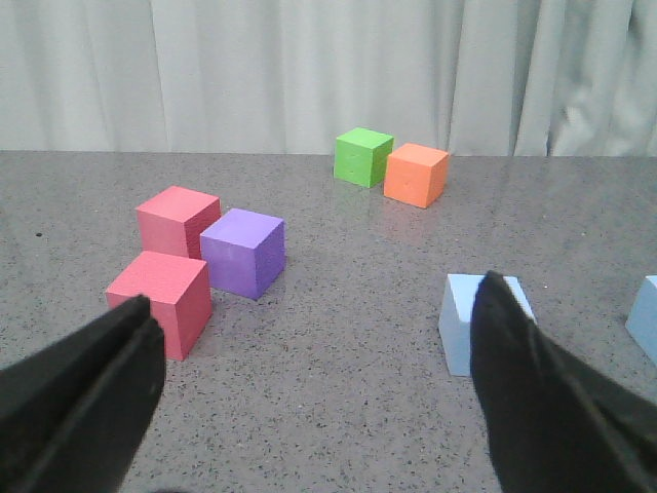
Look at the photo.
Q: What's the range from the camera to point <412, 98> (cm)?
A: It's about 76.1 cm away.
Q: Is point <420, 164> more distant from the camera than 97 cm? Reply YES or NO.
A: NO
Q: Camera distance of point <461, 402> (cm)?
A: Around 38.8 cm.
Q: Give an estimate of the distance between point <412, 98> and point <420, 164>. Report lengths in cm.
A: About 17.8 cm, straight-line.
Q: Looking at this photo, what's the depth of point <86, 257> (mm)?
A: Roughly 541 mm from the viewpoint.
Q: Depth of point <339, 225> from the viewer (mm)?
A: Its depth is about 611 mm.
